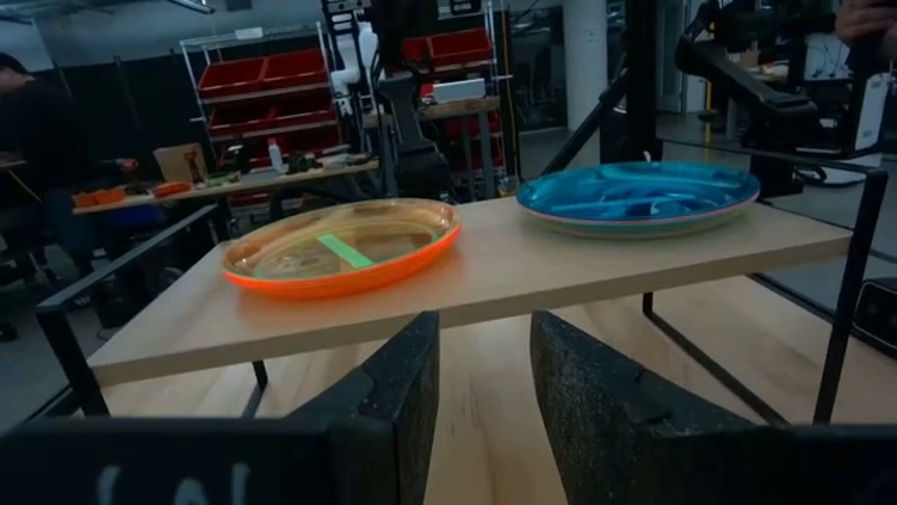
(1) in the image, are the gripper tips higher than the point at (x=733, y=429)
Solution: Yep.
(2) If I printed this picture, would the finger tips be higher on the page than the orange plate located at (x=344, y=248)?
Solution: Nope.
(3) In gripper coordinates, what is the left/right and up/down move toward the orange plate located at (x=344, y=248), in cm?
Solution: Left by 8.5 cm, down by 4.6 cm.
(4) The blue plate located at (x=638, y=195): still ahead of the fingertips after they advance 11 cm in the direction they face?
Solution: Yep.
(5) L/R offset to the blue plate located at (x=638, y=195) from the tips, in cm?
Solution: Right by 12.7 cm.
